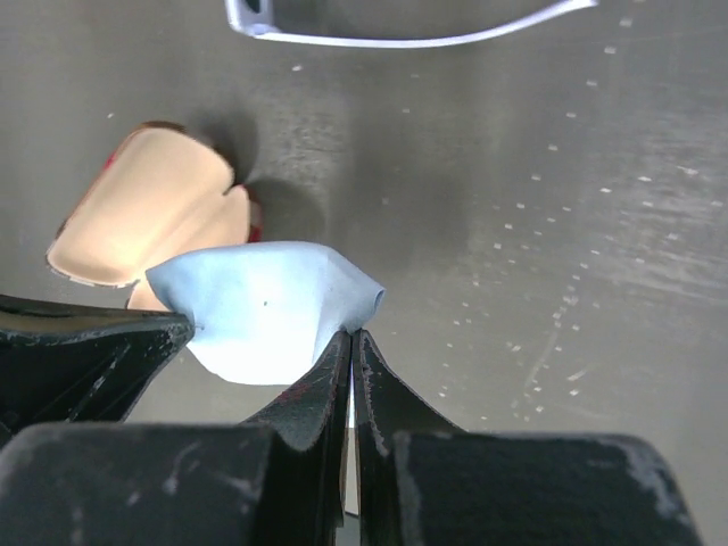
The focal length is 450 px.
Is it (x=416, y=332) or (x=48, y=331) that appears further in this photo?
(x=416, y=332)

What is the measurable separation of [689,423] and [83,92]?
0.414m

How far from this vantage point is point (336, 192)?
255 millimetres

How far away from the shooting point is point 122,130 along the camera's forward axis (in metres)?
0.294

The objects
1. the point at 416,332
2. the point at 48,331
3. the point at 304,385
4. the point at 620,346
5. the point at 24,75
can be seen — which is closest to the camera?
the point at 304,385

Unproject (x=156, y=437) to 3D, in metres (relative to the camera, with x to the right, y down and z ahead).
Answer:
(-0.015, 0.012, 0.033)

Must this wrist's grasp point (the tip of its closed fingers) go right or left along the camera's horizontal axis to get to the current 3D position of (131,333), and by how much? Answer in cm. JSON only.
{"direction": "left", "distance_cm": 8.9}

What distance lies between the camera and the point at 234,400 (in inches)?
13.86

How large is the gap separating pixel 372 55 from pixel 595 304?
168mm

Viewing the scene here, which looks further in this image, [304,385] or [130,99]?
[130,99]

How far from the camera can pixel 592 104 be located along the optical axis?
0.194 meters

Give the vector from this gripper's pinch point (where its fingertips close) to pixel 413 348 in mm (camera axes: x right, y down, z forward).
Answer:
(34, 24, 125)

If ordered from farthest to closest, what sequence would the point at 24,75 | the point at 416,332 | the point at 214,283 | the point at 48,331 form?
1. the point at 24,75
2. the point at 416,332
3. the point at 214,283
4. the point at 48,331

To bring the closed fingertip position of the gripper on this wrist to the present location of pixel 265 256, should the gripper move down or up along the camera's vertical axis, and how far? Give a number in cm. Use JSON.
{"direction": "up", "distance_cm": 2.8}

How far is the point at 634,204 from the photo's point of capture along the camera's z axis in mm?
203

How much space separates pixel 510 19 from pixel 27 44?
12.19 inches

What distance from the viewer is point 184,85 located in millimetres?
264

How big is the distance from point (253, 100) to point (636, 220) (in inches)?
8.21

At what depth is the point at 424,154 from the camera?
229 mm

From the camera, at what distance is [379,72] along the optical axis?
0.222 meters

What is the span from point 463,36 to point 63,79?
0.266m

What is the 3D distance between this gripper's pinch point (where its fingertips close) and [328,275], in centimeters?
2.3

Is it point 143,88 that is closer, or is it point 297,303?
point 297,303

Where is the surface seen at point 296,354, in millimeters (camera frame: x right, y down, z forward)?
(-27, 31, 180)

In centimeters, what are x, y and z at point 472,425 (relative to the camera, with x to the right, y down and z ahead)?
(6.8, 9.4, 27.9)

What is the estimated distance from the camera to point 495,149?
216mm

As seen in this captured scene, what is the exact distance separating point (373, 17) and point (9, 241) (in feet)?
1.203
